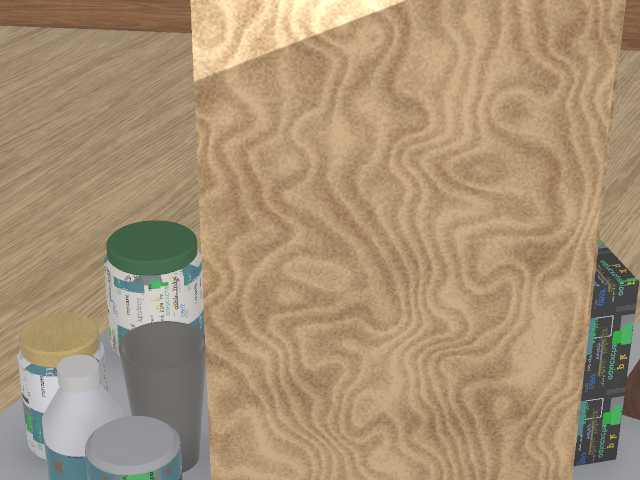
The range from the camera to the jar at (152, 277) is 1213 mm.
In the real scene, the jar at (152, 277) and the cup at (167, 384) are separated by 169 mm, point to point.
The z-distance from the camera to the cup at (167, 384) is 1067 mm.
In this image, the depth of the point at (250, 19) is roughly 783 mm.
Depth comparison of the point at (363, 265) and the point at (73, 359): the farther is the point at (73, 359).
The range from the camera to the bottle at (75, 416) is 992 mm.
